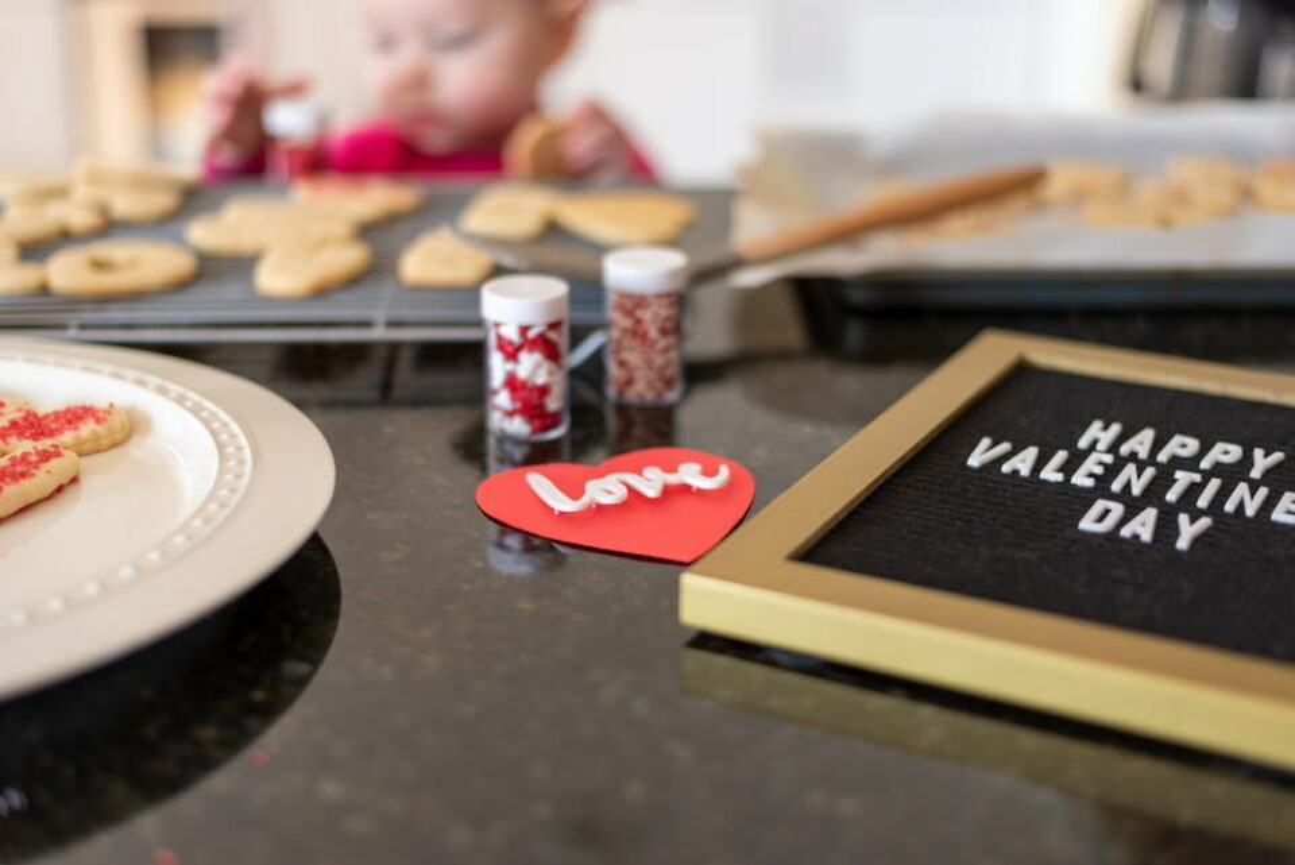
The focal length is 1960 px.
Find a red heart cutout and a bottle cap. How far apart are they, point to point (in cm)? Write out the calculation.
Red heart cutout: at (636, 513), depth ≈ 71.1 cm
Bottle cap: at (525, 300), depth ≈ 77.1 cm
Offset in the image plane ≈ 9.2 cm
Depth offset = 77.1 − 71.1 = 6.0 cm
Total distance = √(offset in the image plane² + depth offset²) = √(9.2² + 6.0²) = 11.0 cm
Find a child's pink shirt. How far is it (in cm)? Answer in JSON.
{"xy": [393, 159], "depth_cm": 145.7}
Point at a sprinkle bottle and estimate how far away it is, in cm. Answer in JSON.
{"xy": [526, 356], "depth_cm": 78.0}
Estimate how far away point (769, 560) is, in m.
0.64
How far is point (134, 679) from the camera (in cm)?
61.8
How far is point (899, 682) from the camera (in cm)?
62.1
